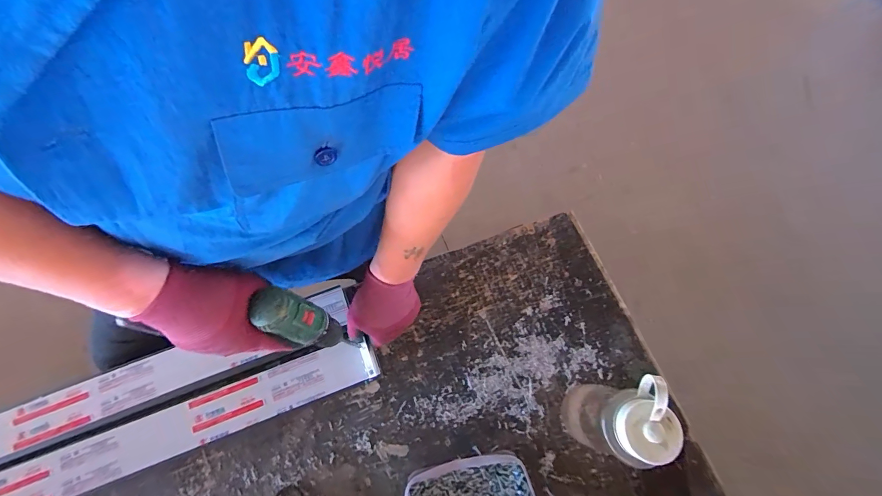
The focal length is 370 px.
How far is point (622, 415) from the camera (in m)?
0.479
